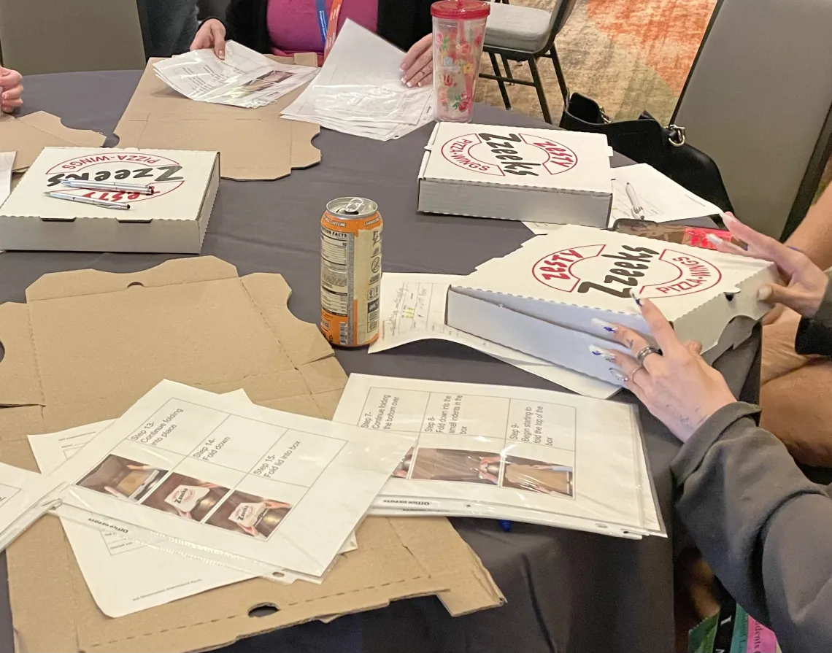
Length of the stack of paper located at (509, 454) (longest side)?
That's around 0.29 meters.

Along whichever side is longest, how long is the pen located at (109, 186)?
Approximately 0.11 meters.

Of the white pizza box located at (601, 288) and the pen located at (109, 186), which is a longer way from the camera?
The pen, it's more distant.

please estimate depth for the black handbag
I'd estimate 1.91 meters.

